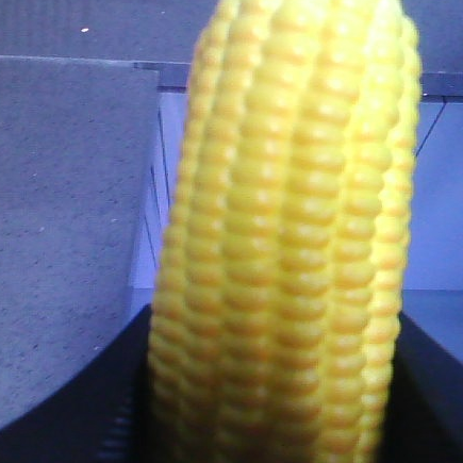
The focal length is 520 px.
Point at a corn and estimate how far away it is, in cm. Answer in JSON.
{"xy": [277, 304], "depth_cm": 8.2}
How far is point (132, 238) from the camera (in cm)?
51.2
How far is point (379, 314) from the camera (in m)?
0.089
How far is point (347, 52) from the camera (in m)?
0.084
